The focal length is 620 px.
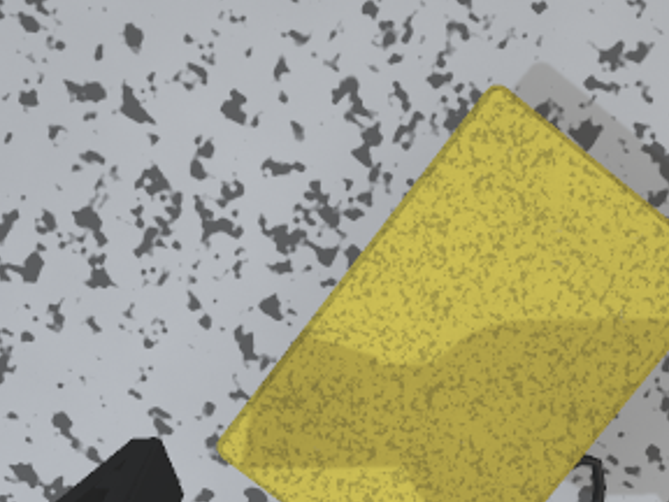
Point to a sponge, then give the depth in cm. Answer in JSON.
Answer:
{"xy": [470, 354], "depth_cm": 14.3}

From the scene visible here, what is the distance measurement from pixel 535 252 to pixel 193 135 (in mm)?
103

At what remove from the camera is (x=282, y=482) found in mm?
147

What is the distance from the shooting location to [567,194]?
0.14 meters

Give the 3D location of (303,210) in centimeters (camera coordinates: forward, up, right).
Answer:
(18.6, 1.0, -0.8)

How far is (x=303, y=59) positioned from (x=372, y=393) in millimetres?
98

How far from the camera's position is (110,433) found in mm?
189

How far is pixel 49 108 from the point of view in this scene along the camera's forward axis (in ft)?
0.66

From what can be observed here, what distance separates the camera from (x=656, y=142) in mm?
171

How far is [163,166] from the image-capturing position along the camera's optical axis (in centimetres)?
19.4

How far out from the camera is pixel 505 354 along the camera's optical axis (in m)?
0.14

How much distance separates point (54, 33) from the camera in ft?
0.67

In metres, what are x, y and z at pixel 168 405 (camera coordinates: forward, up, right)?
(0.187, -0.046, -0.048)
